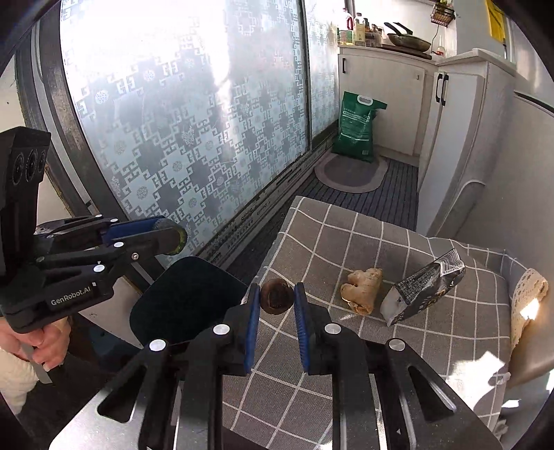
Input: Does the gap between the lens and the bench @ (314, 398) exceed 6cm?
Output: yes
Input: Estimate how far the bench @ (314, 398) lies from the surface at (173, 114) in the physical scene. (Unit: centimetres) Tell me briefly.
Output: The straight-line distance between the surface at (173, 114) and the bench @ (314, 398) is 53.6cm.
Input: the depth at the brown nut @ (276, 296)? (Unit: centimetres) Tell me briefly.
Output: The depth of the brown nut @ (276, 296) is 12.0cm.
Input: How far from the surface at (348, 72) is the brown nut @ (276, 296)? (Unit: centimetres) Tell me briefly.
Output: Straight-line distance, the brown nut @ (276, 296) to the surface at (348, 72): 138.8cm.
Input: What distance separates the surface at (394, 139) from the camera? (Unit: centimetres) Tell me briefly.
Output: From the viewpoint of this photo, the surface at (394, 139) is 111.1cm away.
Input: Any idea how far the surface at (432, 231) is from the surface at (301, 247)? (Unit: centimetres) Tell me briefly.
Output: The surface at (301, 247) lies at a distance from the surface at (432, 231) of about 51.3cm.
